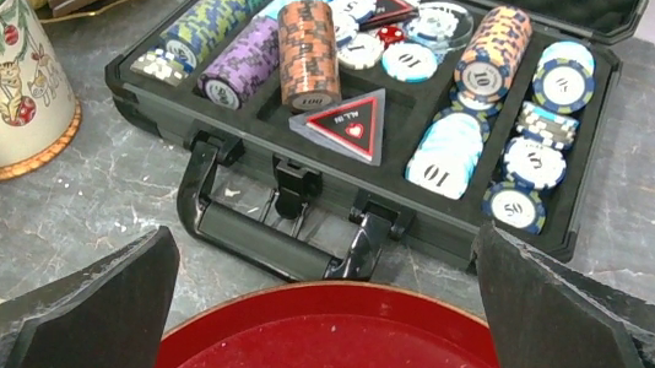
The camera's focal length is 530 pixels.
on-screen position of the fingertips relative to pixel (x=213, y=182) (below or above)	below
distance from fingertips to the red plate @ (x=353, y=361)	7.0 in
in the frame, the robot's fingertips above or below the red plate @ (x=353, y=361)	above
